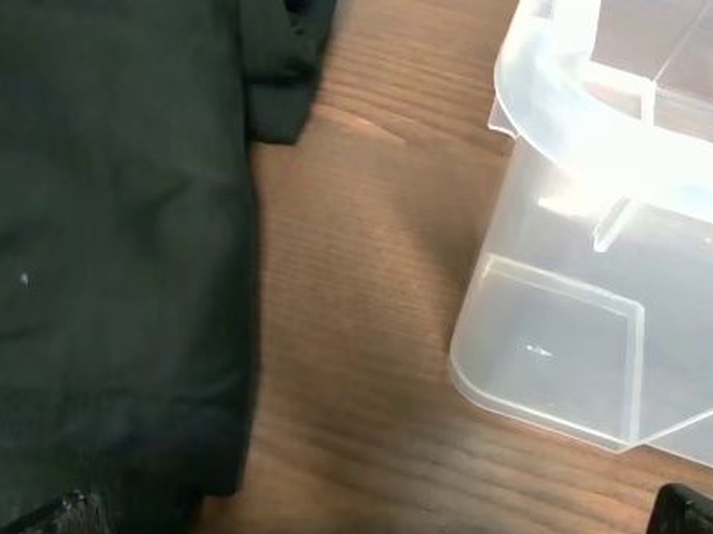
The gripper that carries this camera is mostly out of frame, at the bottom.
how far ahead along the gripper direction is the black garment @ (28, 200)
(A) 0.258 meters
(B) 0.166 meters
B
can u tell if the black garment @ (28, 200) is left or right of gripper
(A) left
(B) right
A
